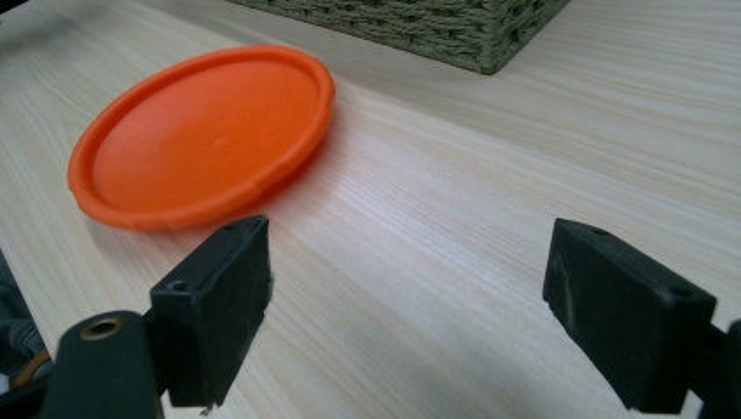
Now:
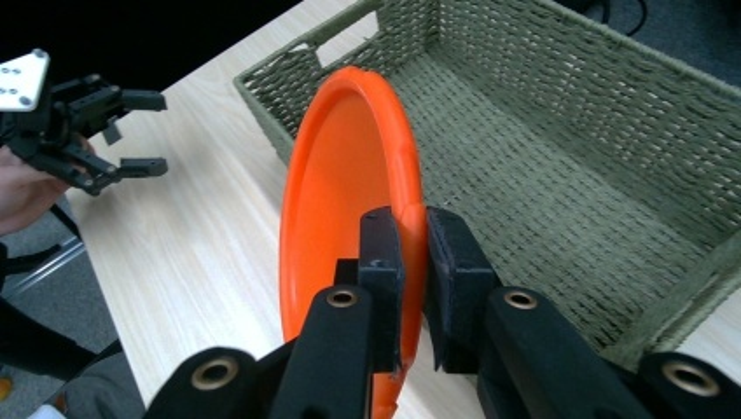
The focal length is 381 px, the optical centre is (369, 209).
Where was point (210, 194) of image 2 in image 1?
[101, 29]
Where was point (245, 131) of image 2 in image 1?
out of view
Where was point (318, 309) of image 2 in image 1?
on the gripper
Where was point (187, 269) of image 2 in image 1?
[64, 82]
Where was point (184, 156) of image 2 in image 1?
[74, 16]
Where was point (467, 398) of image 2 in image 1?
[419, 68]
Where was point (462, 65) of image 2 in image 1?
out of view
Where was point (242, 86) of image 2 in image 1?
out of view
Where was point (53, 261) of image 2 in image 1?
out of view
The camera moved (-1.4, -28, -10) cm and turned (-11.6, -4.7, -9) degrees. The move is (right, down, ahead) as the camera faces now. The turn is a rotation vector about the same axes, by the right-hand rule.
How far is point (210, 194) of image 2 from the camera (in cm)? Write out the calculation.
Match in image 1: (101, 29)
Lens distortion: small
Corrected for the turn = (101, 29) rotated by (11.6, 4.7, 9) degrees = (152, -106)
Shift in y = -106 - 194 = -300 px
Pixels from centre = -106 - 209 = -315 px
Depth = (focal length · move down - pixels from centre · move ahead) / shift = (381 · (-28) - (-315) · (-10)) / (-300) = (-10668 - 3150) / (-300) = -13818 / (-300) = 46.1 cm
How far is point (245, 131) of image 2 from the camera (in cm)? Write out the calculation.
Match in image 1: out of view, so can't triangulate
Estimated depth ≈ 49.3 cm
